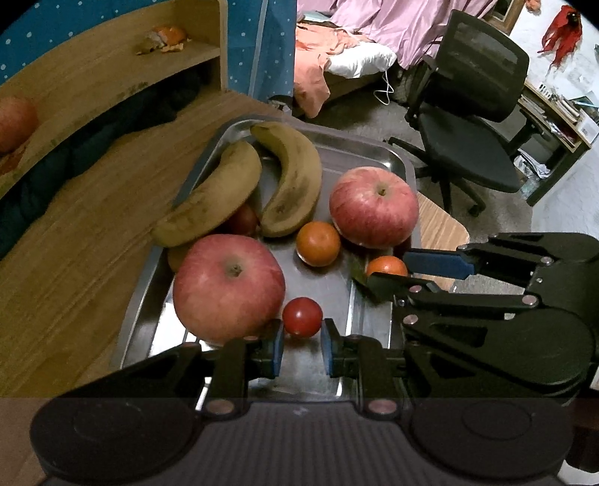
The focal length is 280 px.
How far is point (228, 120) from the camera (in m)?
0.28
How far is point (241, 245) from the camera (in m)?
0.16
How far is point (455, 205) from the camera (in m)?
1.32
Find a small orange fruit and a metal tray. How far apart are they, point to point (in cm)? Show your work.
Small orange fruit: at (319, 240), depth ≈ 19.4 cm
Metal tray: at (150, 329), depth ≈ 17.0 cm
Offset in the image plane ≈ 13.4 cm
Depth offset = 19.4 - 17.0 = 2.4 cm
Total distance = sqrt(offset in the image plane^2 + depth offset^2) = sqrt(13.4^2 + 2.4^2) = 13.6 cm
